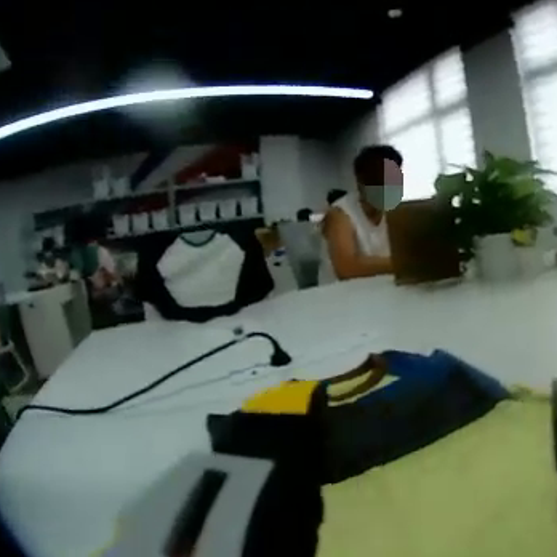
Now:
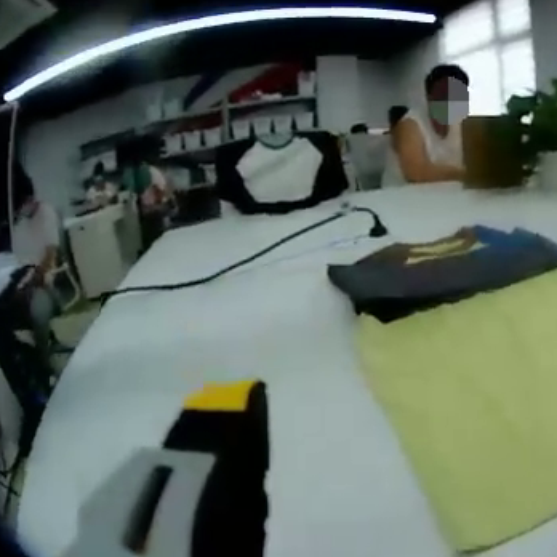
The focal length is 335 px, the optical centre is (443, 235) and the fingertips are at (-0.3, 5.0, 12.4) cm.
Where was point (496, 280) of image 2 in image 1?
[409, 437]
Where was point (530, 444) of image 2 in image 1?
out of view
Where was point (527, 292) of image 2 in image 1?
[449, 452]
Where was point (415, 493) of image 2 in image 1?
out of view
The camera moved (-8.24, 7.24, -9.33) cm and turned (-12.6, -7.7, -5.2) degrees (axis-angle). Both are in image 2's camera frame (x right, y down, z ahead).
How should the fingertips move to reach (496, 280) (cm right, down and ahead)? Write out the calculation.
Same point in image 1: (409, 437)
Lens distortion: too large to triangulate
Estimated depth ≈ 38.3 cm
Right of the camera ≈ 6.2 cm
Down from the camera ≈ 5.3 cm
From the fingertips = (right, down, depth) - fingertips = (6.2, 5.3, 38.3) - (-0.3, 5.0, 12.4) = (6.5, 0.3, 25.9) cm
Between the fingers? no
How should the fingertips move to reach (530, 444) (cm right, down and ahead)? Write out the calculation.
Same point in image 1: out of view, so can't triangulate
Estimated depth ≈ 16.8 cm
Right of the camera ≈ 5.2 cm
Down from the camera ≈ 12.6 cm
From the fingertips = (right, down, depth) - fingertips = (5.2, 12.6, 16.8) - (-0.3, 5.0, 12.4) = (5.5, 7.6, 4.4) cm
Between the fingers? no
